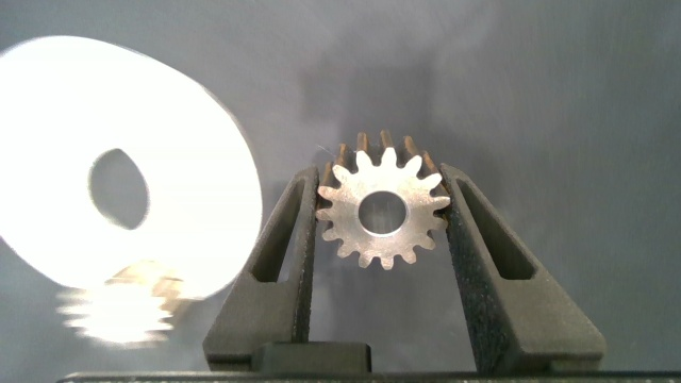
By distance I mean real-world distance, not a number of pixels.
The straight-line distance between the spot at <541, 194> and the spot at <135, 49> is 0.201 m.
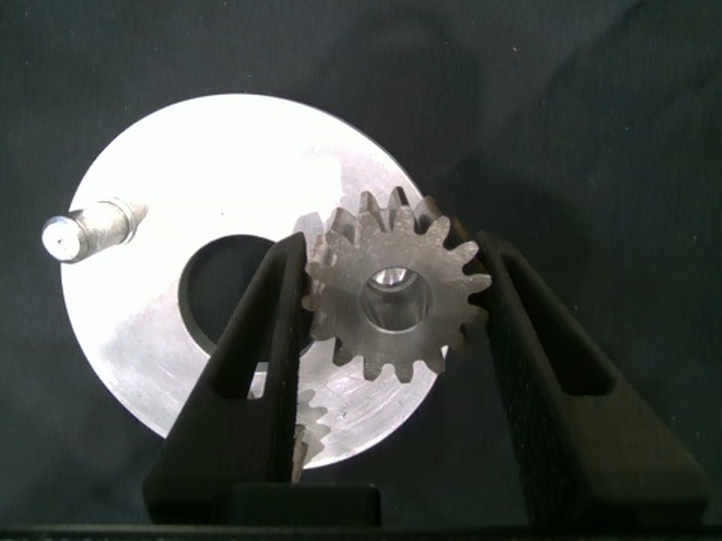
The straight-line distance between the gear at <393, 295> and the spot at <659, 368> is 0.111 m.
